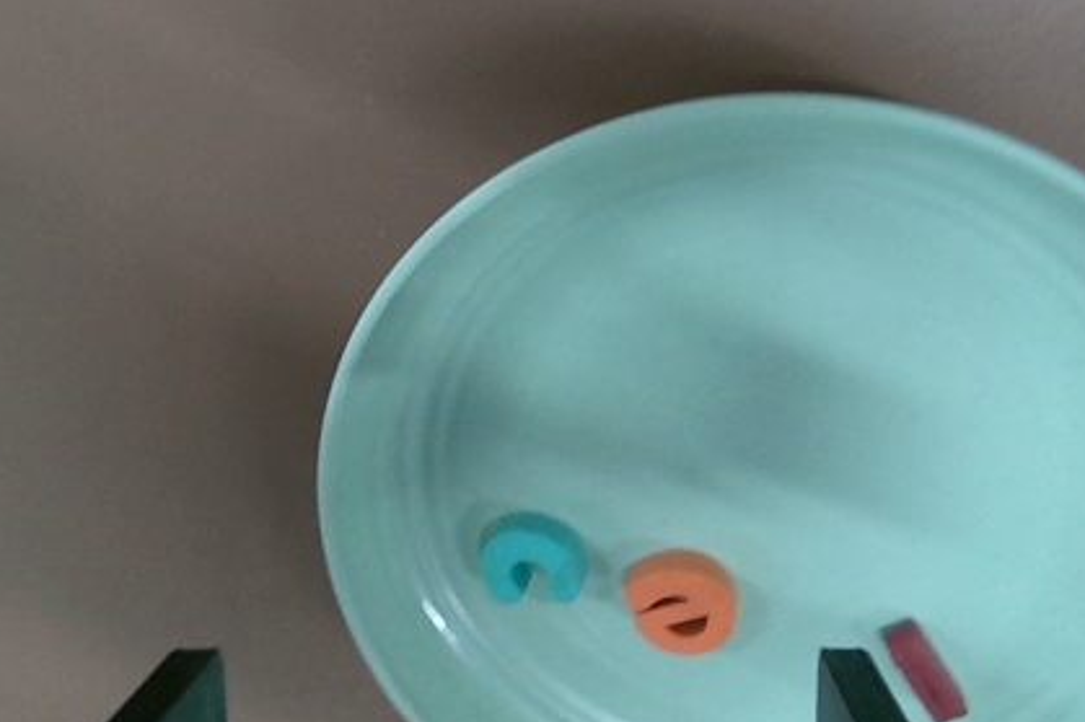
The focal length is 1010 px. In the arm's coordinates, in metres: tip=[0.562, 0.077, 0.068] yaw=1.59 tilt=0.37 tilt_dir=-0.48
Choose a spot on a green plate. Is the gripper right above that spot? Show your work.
Green plate: at (853, 350)
Going straight down, the gripper lands at: (600, 436)
Offset right in the image ≈ 0.054 m
Offset up in the image ≈ 0.025 m
Image right, in the arm's axes = (cos(yaw), sin(yaw)) = (cos(1.59), sin(1.59)) = (-0.019, 1.000)
Image up, in the arm's axes = (-sin(yaw), cos(yaw)) = (-1.000, -0.019)
Move = offset right · image right + offset up · image up = 0.054 · (-0.019, 1.000) + 0.025 · (-1.000, -0.019) = (-0.026, 0.054) m
Goal = tip + move = (0.562, 0.077) + (-0.026, 0.054) = (0.536, 0.131) m
Length of the move = √((-0.026)² + 0.054²) = 0.060 m
Lined up (within 0.02 m)? 0.060 ≥ 0.02, so no
